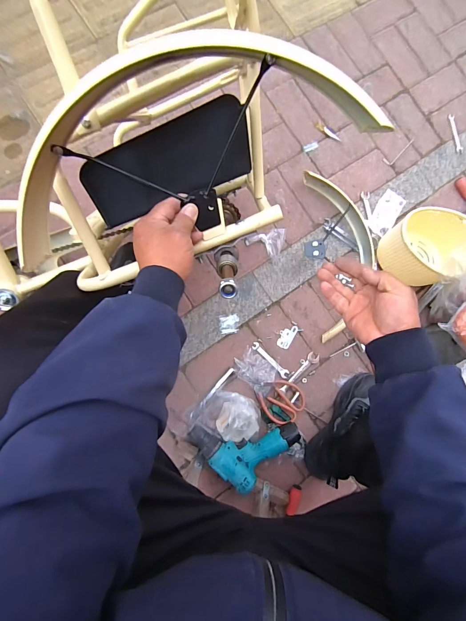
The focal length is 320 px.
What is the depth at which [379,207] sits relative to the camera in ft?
2.972

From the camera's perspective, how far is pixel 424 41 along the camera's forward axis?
0.964m

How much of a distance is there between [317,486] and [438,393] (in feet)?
1.798

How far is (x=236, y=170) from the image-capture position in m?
0.436

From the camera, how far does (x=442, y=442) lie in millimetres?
328

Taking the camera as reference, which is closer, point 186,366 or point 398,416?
point 398,416

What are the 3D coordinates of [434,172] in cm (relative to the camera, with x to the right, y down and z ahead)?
(58.5, -40.1, 94.2)

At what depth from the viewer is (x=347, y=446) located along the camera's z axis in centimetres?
70.6

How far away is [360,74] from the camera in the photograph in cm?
92.8

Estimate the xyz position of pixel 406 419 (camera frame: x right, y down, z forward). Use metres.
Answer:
(0.186, 0.117, 0.348)

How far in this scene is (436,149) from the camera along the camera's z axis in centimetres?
94.8

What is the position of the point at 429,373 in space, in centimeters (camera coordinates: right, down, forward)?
(21.7, 7.0, 35.9)

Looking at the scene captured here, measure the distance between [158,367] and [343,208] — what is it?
2.352ft

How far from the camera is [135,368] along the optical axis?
291mm

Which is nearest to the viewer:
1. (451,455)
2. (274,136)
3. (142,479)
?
(142,479)

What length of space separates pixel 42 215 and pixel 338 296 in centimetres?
39.6

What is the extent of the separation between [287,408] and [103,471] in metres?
0.615

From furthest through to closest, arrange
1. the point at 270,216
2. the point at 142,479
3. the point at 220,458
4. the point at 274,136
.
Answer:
the point at 274,136
the point at 220,458
the point at 270,216
the point at 142,479

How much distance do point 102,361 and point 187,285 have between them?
532mm

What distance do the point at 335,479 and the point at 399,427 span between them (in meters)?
0.430

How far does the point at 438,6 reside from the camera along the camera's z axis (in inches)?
38.47

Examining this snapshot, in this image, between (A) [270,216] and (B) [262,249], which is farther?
(B) [262,249]

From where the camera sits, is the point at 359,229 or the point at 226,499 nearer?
the point at 226,499
